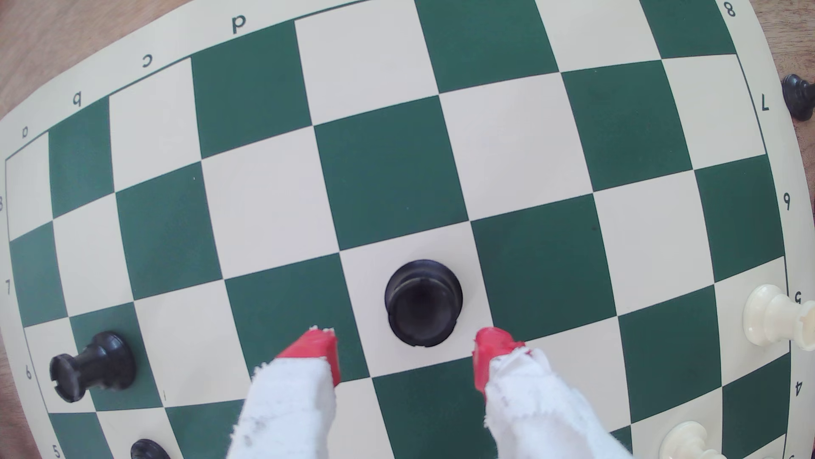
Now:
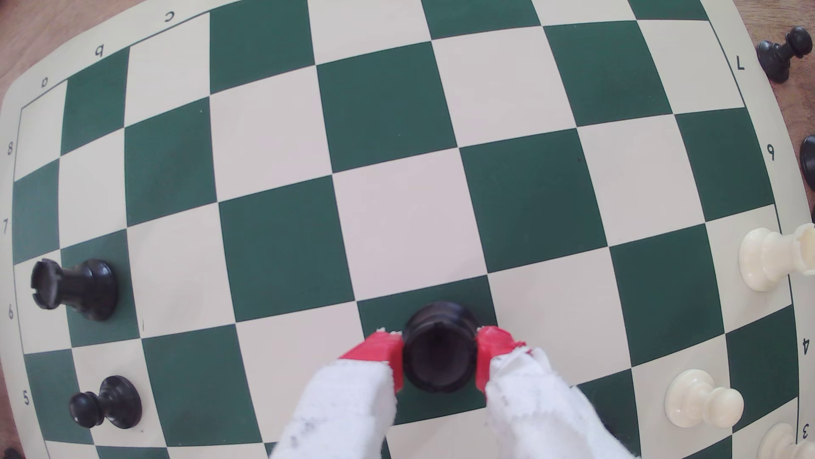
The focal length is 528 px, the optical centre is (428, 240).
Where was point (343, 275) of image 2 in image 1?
[357, 353]
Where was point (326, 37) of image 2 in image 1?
[321, 92]
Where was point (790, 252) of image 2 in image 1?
[793, 325]
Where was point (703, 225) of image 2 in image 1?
[712, 286]
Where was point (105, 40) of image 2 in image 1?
[82, 86]
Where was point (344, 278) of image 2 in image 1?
[359, 356]
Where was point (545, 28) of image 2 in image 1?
[563, 75]
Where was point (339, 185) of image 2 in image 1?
[347, 263]
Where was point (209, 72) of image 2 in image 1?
[197, 131]
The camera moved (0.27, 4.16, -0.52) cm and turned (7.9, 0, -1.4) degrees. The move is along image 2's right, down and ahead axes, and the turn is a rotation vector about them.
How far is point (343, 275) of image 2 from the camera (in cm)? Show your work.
In image 1: (357, 353)
Lens distortion: small
Without the rotation = (357, 353) rotated by (-7.9, 0, 1.4) degrees = (350, 430)
Parallax in y = 430 - 275 = 155 px
Pixels from centre = 430 - 240 = 190 px
Depth = (focal length × move down - pixels from centre × move ahead) / parallax = (528 × 4.16 - 190 × (-0.52)) / 155 = (2196.48 - (-98.8)) / 155 = 2295.28 / 155 = 14.8 cm
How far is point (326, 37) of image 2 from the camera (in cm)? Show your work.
In image 1: (321, 92)
Lens distortion: too large to triangulate
Depth ≈ 15.5 cm
